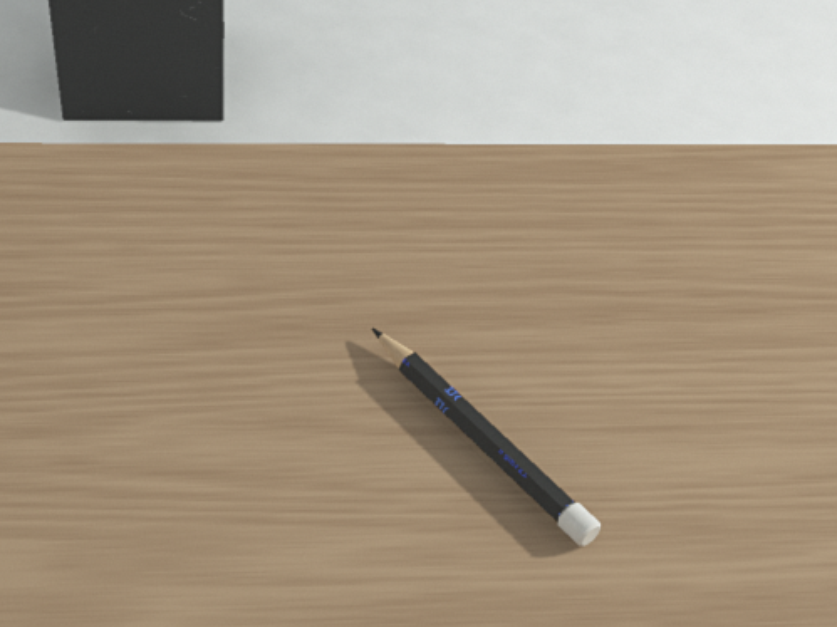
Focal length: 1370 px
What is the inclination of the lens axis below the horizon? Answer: 46 degrees
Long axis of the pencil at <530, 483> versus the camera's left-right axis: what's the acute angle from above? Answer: 50 degrees
